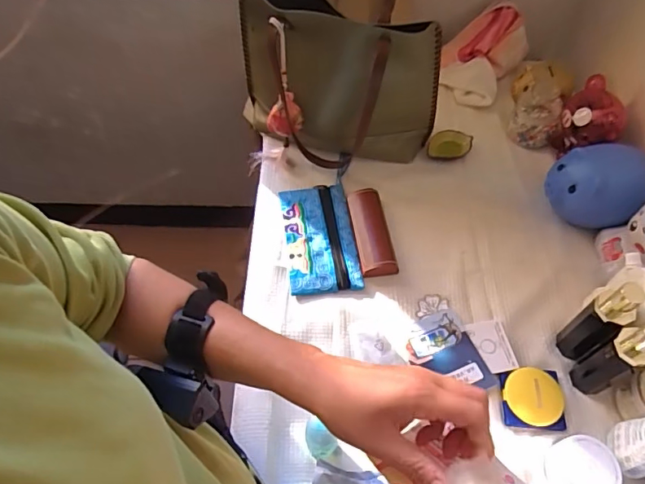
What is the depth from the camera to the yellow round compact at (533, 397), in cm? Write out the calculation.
Opposite edges: (501, 396), (564, 396)
Actual span across the line of sight ~ 8.7 cm
Span in the image = 564 - 501 = 63 px
Focal length ~ 490 px
Depth = focal length * actual span / span in the image = 490 * 8.7 / 63 = 67.7 cm
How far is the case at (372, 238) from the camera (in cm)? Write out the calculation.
Opposite edges: (362, 188), (381, 276)
Actual span across the line of sight ~ 14.9 cm
Span in the image = sqrt((381 - 362)**2 + (276 - 188)**2) = 90 px
Depth = focal length * actual span / span in the image = 490 * 14.9 / 90 = 81.1 cm
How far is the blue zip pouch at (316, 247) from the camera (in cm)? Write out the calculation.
Opposite edges: (313, 187), (328, 293)
Actual span across the line of sight ~ 17.9 cm
Span in the image = sqrt((328 - 313)**2 + (293 - 187)**2) = 107 px
Depth = focal length * actual span / span in the image = 490 * 17.9 / 107 = 82.0 cm
